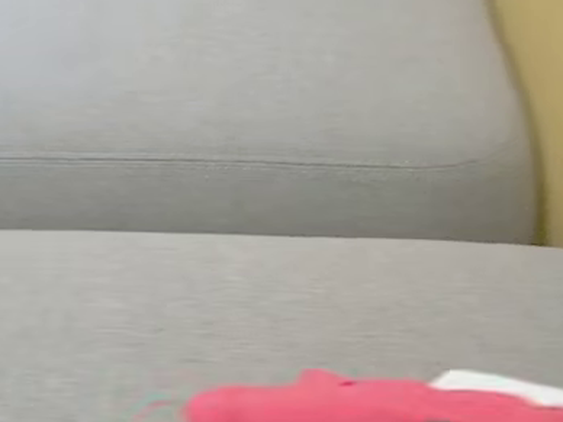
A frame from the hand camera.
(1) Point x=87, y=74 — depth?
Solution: Close to 0.567m.
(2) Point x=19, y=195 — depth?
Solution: Close to 0.520m.
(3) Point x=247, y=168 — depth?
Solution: Close to 0.514m.
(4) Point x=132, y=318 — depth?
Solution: Close to 0.321m.
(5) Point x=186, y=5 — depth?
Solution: Close to 0.651m.
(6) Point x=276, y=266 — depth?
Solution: Close to 0.367m.
